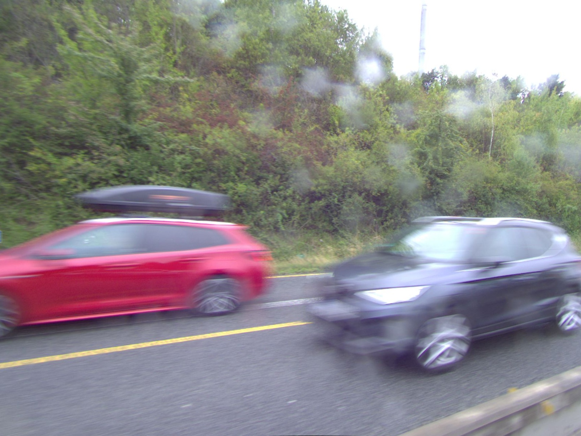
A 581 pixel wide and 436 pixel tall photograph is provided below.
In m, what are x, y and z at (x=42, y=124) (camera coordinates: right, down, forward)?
(-6.92, -2.51, 10.55)

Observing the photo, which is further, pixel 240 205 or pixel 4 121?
pixel 4 121

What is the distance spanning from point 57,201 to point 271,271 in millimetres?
7561

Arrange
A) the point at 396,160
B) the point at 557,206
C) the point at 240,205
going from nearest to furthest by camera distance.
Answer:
the point at 240,205, the point at 396,160, the point at 557,206

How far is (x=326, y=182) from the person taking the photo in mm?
14513

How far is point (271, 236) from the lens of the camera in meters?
6.26

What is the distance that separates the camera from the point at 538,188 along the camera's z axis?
22.8 metres

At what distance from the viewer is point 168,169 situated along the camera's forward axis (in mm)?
11726

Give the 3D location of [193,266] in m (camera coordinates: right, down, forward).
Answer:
(-1.38, 0.66, 5.23)

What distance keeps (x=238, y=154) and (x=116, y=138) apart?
3780 millimetres

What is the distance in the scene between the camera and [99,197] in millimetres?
10929

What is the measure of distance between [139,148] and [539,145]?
29.3 meters

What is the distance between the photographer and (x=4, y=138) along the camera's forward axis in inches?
399

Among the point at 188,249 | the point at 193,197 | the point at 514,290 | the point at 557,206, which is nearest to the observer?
the point at 514,290

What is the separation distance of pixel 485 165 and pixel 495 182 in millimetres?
3690

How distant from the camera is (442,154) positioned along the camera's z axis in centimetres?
1639

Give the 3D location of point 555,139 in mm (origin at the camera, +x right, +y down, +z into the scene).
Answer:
(22131, -6318, 28492)

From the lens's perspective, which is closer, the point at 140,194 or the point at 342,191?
the point at 140,194

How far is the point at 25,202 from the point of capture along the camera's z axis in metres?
10.5

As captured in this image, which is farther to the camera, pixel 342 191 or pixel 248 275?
pixel 342 191

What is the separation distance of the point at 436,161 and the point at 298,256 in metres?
12.5

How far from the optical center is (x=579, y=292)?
15.3 feet

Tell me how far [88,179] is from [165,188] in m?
2.49
